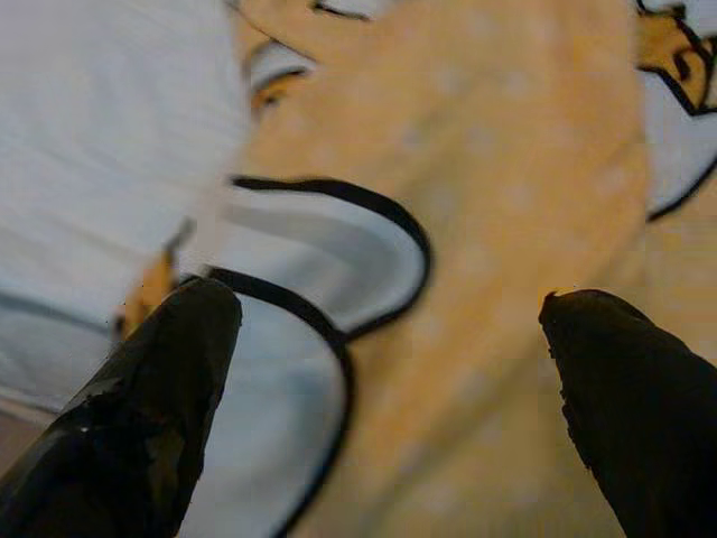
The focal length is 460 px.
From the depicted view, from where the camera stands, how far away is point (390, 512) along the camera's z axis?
0.177 meters

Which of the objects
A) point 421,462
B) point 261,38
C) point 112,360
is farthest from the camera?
point 261,38

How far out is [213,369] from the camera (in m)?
0.083

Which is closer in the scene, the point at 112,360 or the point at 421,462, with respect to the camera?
the point at 112,360

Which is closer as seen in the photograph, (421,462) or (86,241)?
(421,462)

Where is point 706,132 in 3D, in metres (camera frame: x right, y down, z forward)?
(0.197, -0.076, 0.254)

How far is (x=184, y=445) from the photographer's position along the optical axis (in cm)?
6.8

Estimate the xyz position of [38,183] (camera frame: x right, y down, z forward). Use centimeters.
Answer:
(-17.2, -4.5, 24.4)

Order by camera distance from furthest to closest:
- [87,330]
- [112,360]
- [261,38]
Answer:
[261,38], [87,330], [112,360]

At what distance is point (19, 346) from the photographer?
229mm

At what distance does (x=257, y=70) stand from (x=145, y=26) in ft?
0.360

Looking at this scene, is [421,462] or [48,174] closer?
[421,462]

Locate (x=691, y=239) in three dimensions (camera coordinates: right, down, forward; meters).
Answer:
(0.168, -0.014, 0.227)

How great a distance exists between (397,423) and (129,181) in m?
0.189

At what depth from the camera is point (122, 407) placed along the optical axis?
6.0 centimetres

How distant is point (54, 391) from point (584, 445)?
25.1cm

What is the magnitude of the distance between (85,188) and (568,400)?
0.252m

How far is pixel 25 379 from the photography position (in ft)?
0.778

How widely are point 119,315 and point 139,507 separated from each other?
151 millimetres

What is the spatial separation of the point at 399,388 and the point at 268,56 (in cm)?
19.2

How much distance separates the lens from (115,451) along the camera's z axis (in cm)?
5.8

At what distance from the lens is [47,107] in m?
0.266

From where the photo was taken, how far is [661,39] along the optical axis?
0.911 ft
